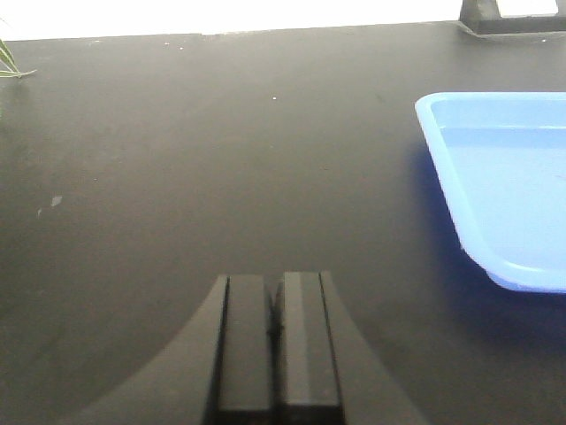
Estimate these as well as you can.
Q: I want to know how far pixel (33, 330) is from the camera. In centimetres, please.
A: About 26.6 cm from the camera.
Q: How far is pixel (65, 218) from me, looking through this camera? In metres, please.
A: That's 0.355 m.
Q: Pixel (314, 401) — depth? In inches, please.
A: About 2.8 in from the camera.
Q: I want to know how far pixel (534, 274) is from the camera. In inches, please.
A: About 9.8 in.
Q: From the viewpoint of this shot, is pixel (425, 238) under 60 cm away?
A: Yes.
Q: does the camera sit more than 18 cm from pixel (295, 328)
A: No.
